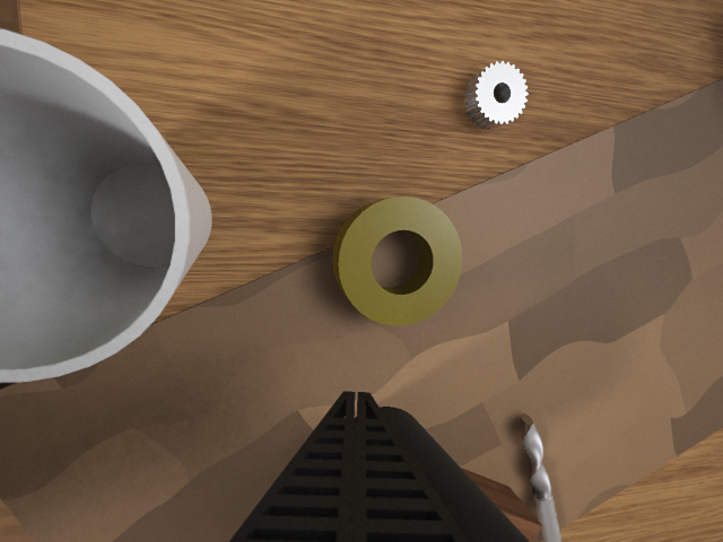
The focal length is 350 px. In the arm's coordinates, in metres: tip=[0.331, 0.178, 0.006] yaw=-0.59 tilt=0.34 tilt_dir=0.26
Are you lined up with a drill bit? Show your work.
Drill bit: at (540, 482)
Going straight down, the gripper lands at: (334, 347)
Error right in the image ≈ 0.136 m
Error up in the image ≈ -0.095 m
Image right, in the arm's axes = (cos(yaw), sin(yaw)) = (cos(-0.59), sin(-0.59)) = (0.831, -0.556)
Image up, in the arm's axes = (-sin(yaw), cos(yaw)) = (0.556, 0.831)
Move = error right × image right + error up × image up = 0.136 × (0.831, -0.556) + (-0.095) × (0.556, 0.831) = (0.060, -0.155) m
New position = tip + move = (0.331, 0.178) + (0.060, -0.155) = (0.391, 0.023) m
Length of the move = √(0.060² + (-0.155)²) = 0.166 m
Lined up (within 0.02 m)? 0.166 ≥ 0.02, so no
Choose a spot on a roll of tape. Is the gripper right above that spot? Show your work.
Roll of tape: at (427, 274)
Going straight down, the gripper lands at: (334, 347)
Error right in the image ≈ 0.045 m
Error up in the image ≈ 0.043 m
Image right, in the arm's axes = (cos(yaw), sin(yaw)) = (cos(-0.59), sin(-0.59)) = (0.831, -0.556)
Image up, in the arm's axes = (-sin(yaw), cos(yaw)) = (0.556, 0.831)
Move = error right × image right + error up × image up = 0.045 × (0.831, -0.556) + 0.043 × (0.556, 0.831) = (0.061, 0.011) m
New position = tip + move = (0.331, 0.178) + (0.061, 0.011) = (0.392, 0.189) m
Length of the move = √(0.061² + 0.011²) = 0.062 m
Lined up (within 0.02 m)? 0.062 ≥ 0.02, so no
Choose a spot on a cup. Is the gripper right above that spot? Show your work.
Cup: at (84, 215)
Going straight down, the gripper lands at: (334, 347)
Error right in the image ≈ -0.110 m
Error up in the image ≈ 0.067 m
Image right, in the arm's axes = (cos(yaw), sin(yaw)) = (cos(-0.59), sin(-0.59)) = (0.831, -0.556)
Image up, in the arm's axes = (-sin(yaw), cos(yaw)) = (0.556, 0.831)
Move = error right × image right + error up × image up = -0.110 × (0.831, -0.556) + 0.067 × (0.556, 0.831) = (-0.054, 0.117) m
New position = tip + move = (0.331, 0.178) + (-0.054, 0.117) = (0.277, 0.295) m
Length of the move = √((-0.054)² + 0.117²) = 0.129 m
Lined up (within 0.02 m)? 0.129 ≥ 0.02, so no
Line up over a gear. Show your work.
Gear: at (504, 93)
Going straight down, the gripper lands at: (334, 347)
Error right in the image ≈ 0.087 m
Error up in the image ≈ 0.139 m
Image right, in the arm's axes = (cos(yaw), sin(yaw)) = (cos(-0.59), sin(-0.59)) = (0.831, -0.556)
Image up, in the arm's axes = (-sin(yaw), cos(yaw)) = (0.556, 0.831)
Move = error right × image right + error up × image up = 0.087 × (0.831, -0.556) + 0.139 × (0.556, 0.831) = (0.150, 0.067) m
New position = tip + move = (0.331, 0.178) + (0.150, 0.067) = (0.481, 0.245) m
Length of the move = √(0.150² + 0.067²) = 0.164 m
Lined up already (within 0.02 m)? 0.164 ≥ 0.02, so no
